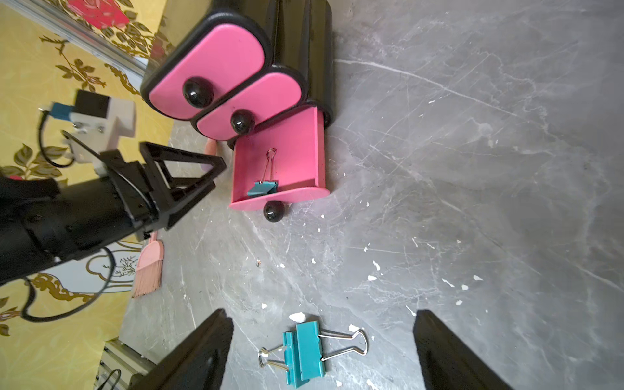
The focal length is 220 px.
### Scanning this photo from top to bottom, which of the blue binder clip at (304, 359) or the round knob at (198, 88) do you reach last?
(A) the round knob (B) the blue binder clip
B

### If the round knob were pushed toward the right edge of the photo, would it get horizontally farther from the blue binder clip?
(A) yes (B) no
B

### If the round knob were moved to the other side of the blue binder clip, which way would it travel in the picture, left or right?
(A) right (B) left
A

